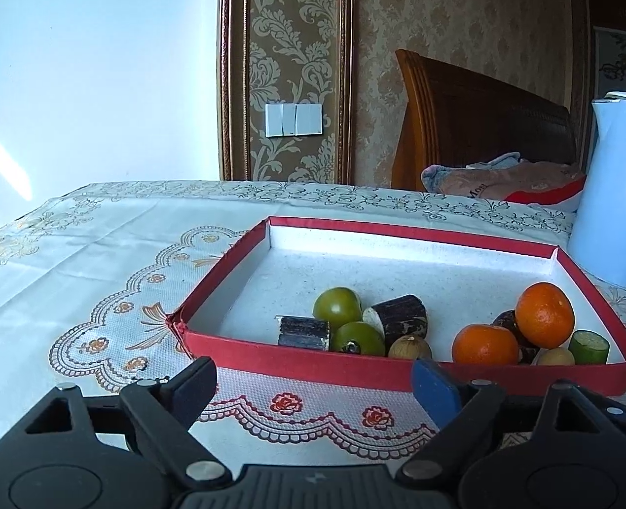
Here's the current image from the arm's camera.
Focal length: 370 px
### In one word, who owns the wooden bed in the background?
Unknown

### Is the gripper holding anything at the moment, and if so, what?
No, nothing

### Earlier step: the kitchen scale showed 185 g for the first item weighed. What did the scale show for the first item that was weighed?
185 g

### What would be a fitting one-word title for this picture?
Produce

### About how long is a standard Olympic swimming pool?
50 metres

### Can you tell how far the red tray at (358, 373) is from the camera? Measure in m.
0.200 m

